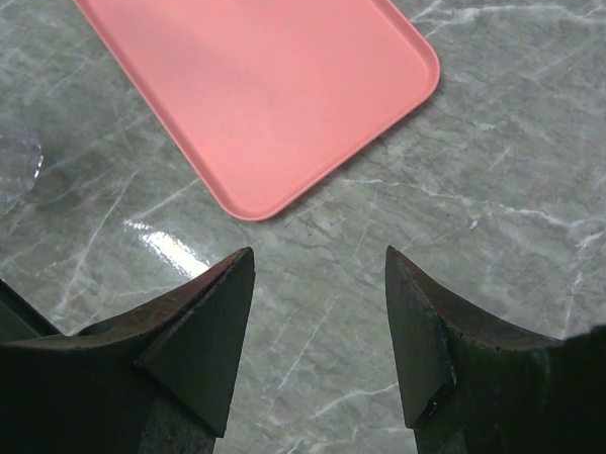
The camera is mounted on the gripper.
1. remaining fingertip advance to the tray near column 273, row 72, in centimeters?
~23 centimeters.
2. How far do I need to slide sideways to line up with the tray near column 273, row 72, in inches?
Left: 2 inches.
